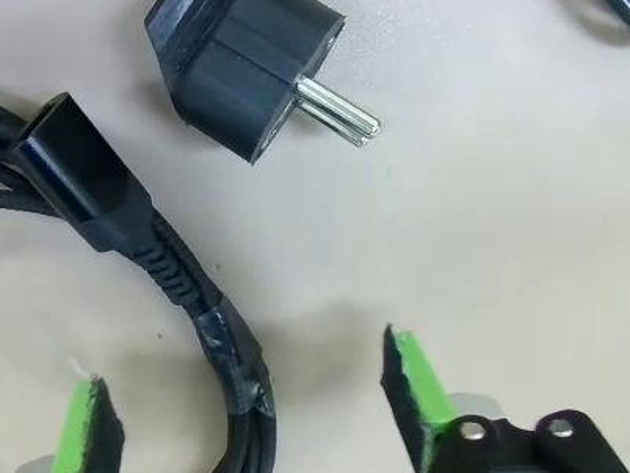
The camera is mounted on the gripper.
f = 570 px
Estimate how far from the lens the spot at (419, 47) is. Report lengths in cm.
14.2 cm
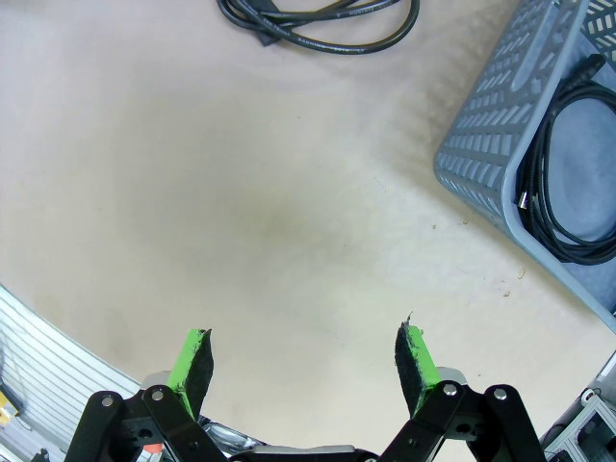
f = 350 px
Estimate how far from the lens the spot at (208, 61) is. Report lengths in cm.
22.4 cm
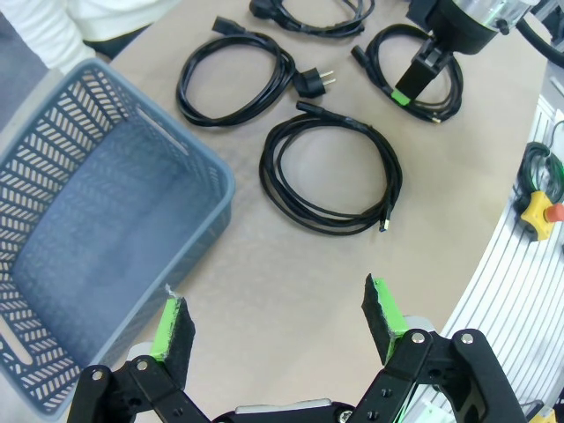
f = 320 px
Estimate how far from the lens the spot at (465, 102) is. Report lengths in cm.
42.5 cm
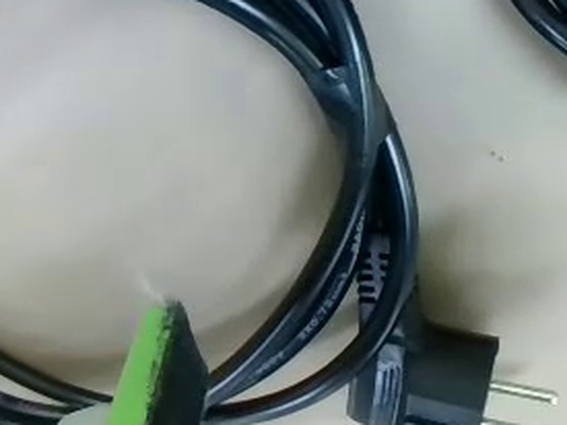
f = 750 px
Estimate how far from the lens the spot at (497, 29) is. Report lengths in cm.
16.2 cm
